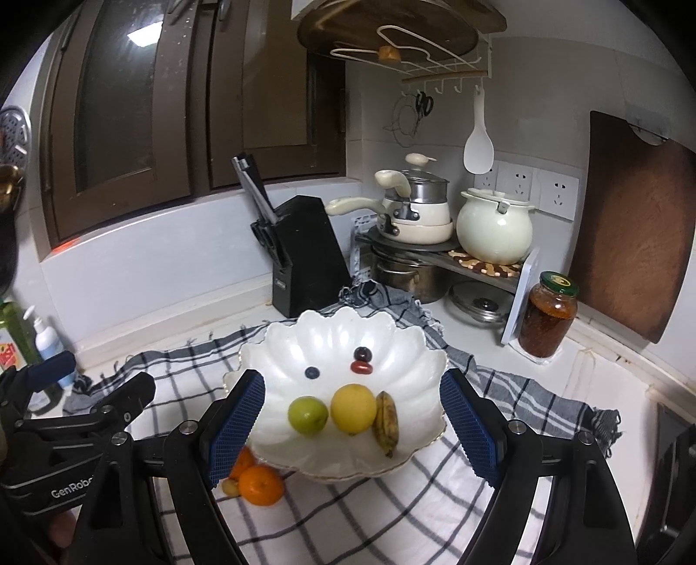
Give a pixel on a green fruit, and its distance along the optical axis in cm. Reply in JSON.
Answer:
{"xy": [308, 414], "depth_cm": 28.2}

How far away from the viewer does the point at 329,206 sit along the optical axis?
43.6cm

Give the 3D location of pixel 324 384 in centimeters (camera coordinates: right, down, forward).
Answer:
(-3.9, 12.5, 37.6)

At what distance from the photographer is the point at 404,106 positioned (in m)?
0.52

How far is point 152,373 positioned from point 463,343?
576 mm

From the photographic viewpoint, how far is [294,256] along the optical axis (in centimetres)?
47.4

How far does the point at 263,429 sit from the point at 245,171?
0.37 metres

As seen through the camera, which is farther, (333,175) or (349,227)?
(333,175)

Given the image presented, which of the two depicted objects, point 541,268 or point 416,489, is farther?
point 541,268

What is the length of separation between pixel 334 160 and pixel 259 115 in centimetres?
23.7

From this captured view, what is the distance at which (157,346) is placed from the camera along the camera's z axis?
43.6cm

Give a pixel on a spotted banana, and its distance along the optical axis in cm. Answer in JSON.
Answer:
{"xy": [387, 423], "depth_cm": 28.4}

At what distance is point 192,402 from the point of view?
13.19 inches

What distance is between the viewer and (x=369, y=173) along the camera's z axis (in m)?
0.64

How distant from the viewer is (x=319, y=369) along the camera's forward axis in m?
0.40

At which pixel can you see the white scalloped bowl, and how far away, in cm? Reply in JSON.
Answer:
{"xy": [305, 335], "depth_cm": 41.9}

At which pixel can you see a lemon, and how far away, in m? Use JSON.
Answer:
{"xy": [353, 409], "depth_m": 0.284}

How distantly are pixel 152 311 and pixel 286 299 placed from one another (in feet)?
0.97

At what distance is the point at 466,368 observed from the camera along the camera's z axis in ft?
1.26

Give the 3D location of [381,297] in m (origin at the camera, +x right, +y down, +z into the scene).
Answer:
(0.062, -0.003, 0.562)

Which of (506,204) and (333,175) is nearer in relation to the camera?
(506,204)

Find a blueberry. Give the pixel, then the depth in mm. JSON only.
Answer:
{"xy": [312, 373], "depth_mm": 380}
